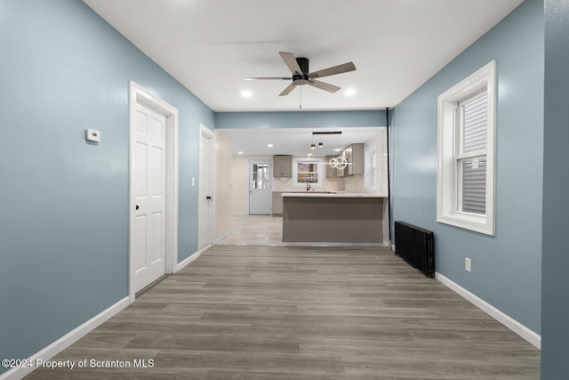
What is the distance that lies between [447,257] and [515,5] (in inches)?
96.0

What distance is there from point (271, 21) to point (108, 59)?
1.43 metres

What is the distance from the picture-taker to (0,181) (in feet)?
4.91

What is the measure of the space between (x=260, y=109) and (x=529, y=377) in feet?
15.5

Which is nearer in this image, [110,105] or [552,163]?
[552,163]

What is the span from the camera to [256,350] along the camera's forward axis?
191cm

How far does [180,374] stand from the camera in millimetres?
1668

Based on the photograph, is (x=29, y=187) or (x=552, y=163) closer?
(x=552, y=163)

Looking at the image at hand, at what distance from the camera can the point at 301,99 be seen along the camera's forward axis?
4402 mm

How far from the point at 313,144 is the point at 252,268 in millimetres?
4414

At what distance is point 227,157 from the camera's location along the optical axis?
237 inches

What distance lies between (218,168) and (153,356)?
154 inches

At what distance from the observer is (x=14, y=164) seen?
5.17 feet

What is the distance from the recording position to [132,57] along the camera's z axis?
8.86 ft

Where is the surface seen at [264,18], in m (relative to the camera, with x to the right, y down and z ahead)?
(-0.17, -1.43, 2.30)

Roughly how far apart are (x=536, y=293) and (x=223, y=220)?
16.4 feet

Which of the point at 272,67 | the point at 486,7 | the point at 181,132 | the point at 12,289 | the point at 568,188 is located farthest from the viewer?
the point at 181,132

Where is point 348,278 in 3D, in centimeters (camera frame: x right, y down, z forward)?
(79, 109, 342)

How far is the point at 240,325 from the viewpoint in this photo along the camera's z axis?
7.37 feet

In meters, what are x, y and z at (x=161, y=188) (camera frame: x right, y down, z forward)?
(-1.52, -0.02, 3.41)

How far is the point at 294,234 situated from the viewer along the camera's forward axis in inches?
212

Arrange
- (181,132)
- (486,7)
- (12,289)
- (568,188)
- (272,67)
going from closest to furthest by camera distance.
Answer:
(568,188) → (12,289) → (486,7) → (272,67) → (181,132)

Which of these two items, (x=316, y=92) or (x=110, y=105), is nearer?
(x=110, y=105)
